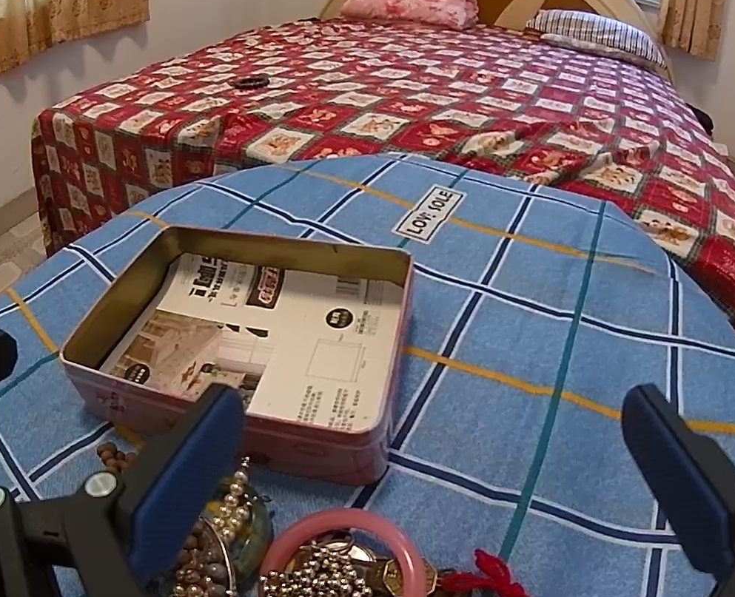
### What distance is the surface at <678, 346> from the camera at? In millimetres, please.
267 millimetres

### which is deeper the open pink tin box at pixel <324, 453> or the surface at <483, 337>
The surface at <483, 337>

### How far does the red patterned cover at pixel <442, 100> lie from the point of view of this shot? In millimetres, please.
725 millimetres

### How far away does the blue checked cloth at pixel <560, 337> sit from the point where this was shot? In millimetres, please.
293 millimetres

